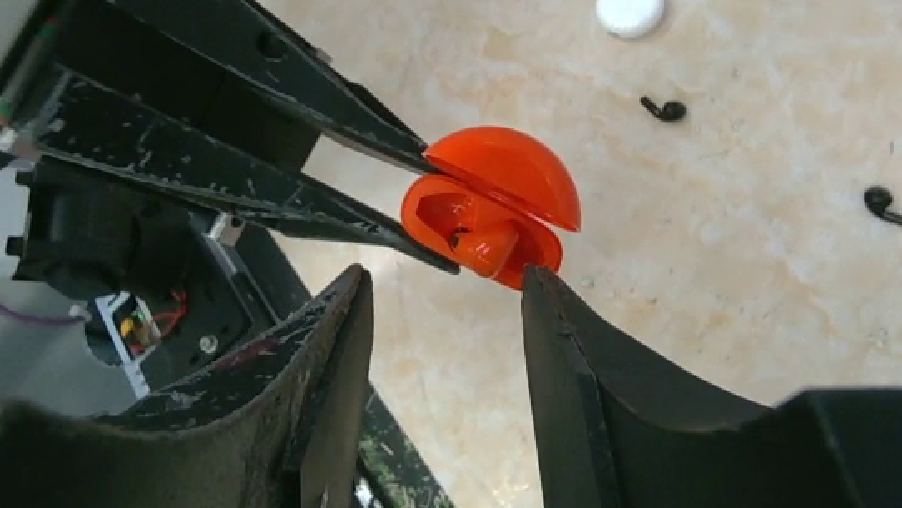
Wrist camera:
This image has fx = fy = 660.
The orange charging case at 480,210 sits 3.3cm from the gripper's fingertips.
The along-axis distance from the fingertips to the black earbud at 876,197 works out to 16.5cm.
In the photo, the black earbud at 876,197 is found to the right of the gripper.
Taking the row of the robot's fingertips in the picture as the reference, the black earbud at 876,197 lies above it.
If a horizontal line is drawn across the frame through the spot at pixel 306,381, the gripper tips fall above it.
